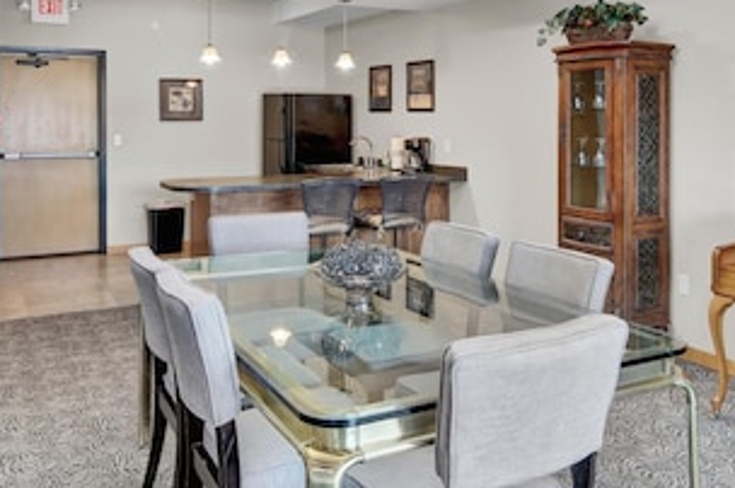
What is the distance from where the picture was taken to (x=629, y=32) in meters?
4.29

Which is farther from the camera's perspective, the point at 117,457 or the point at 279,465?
the point at 117,457

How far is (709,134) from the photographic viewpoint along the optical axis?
13.9ft

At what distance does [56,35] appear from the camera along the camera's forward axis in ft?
24.9

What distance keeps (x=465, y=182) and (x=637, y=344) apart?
4.12 metres

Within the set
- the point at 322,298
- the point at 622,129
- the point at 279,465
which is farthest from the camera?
the point at 622,129

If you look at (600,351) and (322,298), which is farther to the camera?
(322,298)

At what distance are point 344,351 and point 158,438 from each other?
0.97 meters

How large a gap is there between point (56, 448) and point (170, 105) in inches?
201

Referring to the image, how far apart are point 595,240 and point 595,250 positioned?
5 cm

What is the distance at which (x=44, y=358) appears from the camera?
481 cm

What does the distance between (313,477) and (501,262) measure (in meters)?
4.26

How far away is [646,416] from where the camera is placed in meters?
3.73

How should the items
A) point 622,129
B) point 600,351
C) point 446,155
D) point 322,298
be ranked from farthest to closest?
point 446,155 > point 622,129 > point 322,298 > point 600,351

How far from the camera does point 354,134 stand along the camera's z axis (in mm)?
8033

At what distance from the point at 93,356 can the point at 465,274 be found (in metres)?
2.55

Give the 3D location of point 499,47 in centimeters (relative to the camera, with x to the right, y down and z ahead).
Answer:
(95, -142, 582)

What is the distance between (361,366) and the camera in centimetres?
214

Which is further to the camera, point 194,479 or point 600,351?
point 194,479

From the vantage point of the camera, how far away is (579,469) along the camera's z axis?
1.92 metres

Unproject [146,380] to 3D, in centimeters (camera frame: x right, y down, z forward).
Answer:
(-84, 51, 330)

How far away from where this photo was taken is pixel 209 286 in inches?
124

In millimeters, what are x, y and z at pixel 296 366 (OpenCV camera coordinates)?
(-174, 300, 2126)
